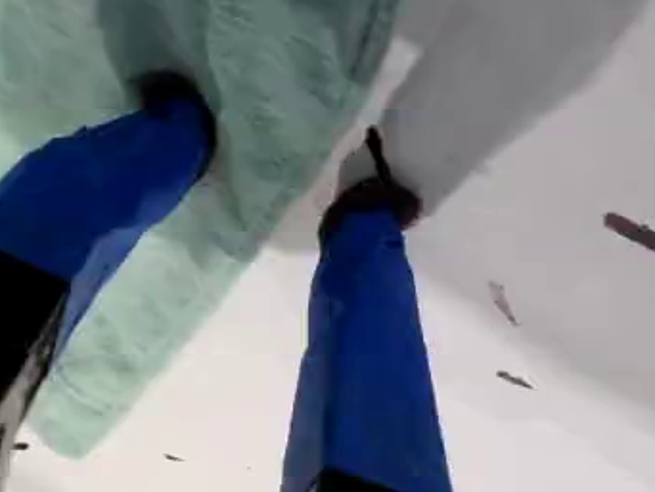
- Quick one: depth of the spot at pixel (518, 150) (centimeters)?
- around 13.7 cm
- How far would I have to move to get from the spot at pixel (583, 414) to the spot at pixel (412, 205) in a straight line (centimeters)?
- around 5.1 cm
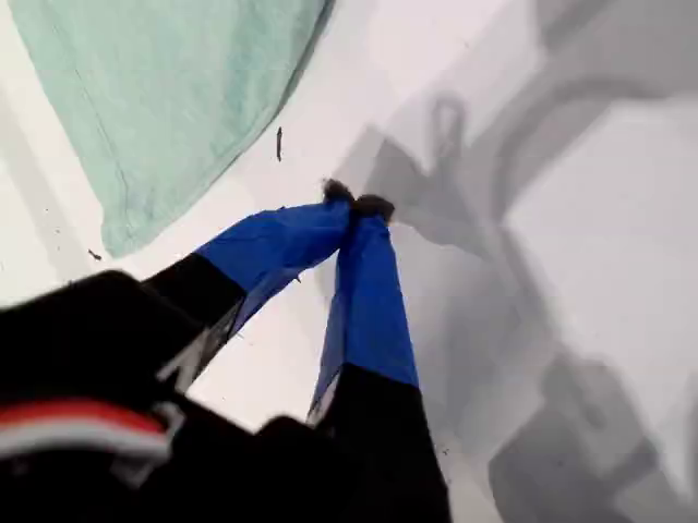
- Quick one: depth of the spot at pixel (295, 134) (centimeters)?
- around 17.7 cm
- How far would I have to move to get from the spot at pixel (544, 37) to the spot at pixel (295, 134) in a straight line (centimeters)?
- around 8.2 cm
